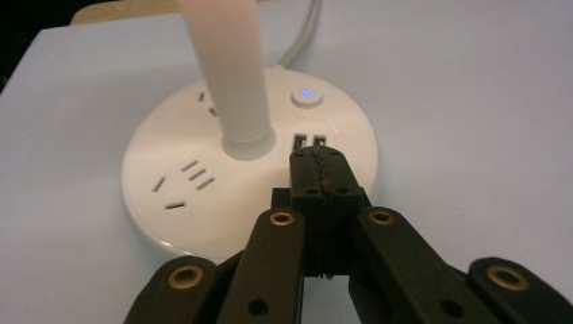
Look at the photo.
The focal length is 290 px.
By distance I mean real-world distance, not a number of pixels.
Q: Tell me the distance between pixel (x=234, y=35) and pixel (x=119, y=78). A rough figure will do. Reply in plain English.
A: Straight line: 7 inches.
Q: Depth estimate for the blue-lit button seen at (x=307, y=95), please. A rough figure will do. Reply in plain English.
A: About 6 inches.
Q: Could you tell me how far apart the blue-lit button seen at (x=307, y=95) and pixel (x=288, y=257) really are? A rough figure will do. Reply in plain English.
A: Approximately 4 inches.
Q: Distance of the stem seen at (x=233, y=73) from the lens? A rough figure will do. Reply in plain English.
A: Maybe 4 inches.
Q: Estimate how far from the lens pixel (x=522, y=170) is. A rough figure will do. Reply in plain English.
A: It's 6 inches away.
Q: Please compute the straight-line distance between pixel (x=545, y=143) and the stem seen at (x=233, y=73). A rough figure will do. Reply in plain English.
A: I'd say 7 inches.
